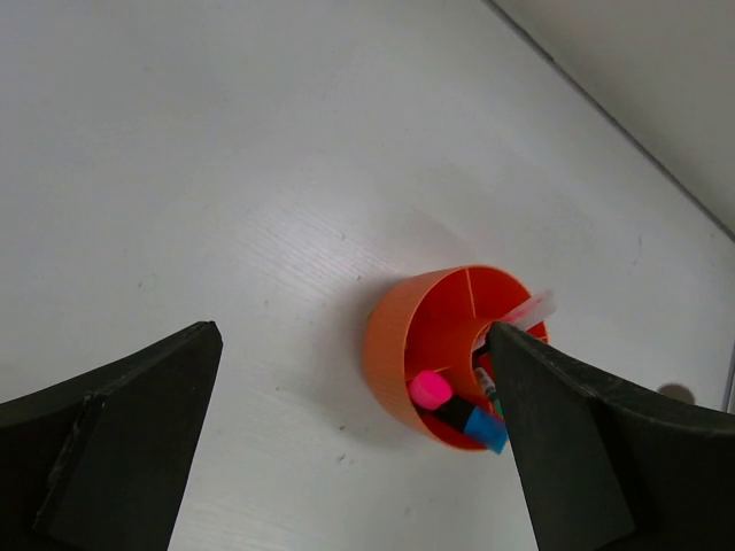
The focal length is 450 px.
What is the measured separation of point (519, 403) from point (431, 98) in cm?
41.5

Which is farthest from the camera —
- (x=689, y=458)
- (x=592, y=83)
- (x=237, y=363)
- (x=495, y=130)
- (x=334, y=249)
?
(x=592, y=83)

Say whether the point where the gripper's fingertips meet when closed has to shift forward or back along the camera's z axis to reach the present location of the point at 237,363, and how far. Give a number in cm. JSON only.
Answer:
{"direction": "forward", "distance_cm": 21.6}

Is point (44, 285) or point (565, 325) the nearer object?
point (44, 285)

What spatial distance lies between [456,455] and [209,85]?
41.2cm

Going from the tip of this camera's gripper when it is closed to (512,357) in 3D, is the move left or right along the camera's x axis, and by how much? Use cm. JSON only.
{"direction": "right", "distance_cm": 4.6}

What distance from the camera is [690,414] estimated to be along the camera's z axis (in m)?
0.072

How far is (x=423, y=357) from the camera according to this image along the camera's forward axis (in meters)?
0.364

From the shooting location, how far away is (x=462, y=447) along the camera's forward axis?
344 mm

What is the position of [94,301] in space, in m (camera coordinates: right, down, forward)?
(-0.201, 0.014, 0.324)

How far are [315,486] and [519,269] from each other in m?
0.313

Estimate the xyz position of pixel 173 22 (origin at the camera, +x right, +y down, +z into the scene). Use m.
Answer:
(-0.160, -0.211, 0.361)

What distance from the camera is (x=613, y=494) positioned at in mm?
75

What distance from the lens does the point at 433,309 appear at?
388mm

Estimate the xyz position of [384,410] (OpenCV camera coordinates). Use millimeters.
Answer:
(12, 120, 420)

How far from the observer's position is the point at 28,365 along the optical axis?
0.999 ft

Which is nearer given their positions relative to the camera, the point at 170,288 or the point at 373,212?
the point at 170,288

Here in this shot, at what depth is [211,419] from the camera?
35.4 centimetres

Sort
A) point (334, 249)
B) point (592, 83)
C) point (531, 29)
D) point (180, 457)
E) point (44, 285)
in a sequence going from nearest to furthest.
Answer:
point (180, 457)
point (44, 285)
point (334, 249)
point (531, 29)
point (592, 83)

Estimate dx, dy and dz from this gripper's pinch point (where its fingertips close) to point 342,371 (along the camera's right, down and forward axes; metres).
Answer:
(-0.019, 0.064, 0.256)

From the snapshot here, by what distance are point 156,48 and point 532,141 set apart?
0.404m

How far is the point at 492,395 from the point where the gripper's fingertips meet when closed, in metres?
0.187

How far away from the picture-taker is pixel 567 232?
0.547 meters

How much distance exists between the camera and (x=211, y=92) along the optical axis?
37.0 cm

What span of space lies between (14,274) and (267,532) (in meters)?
0.271

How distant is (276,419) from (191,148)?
23.3cm

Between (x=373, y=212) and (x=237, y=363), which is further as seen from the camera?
(x=373, y=212)
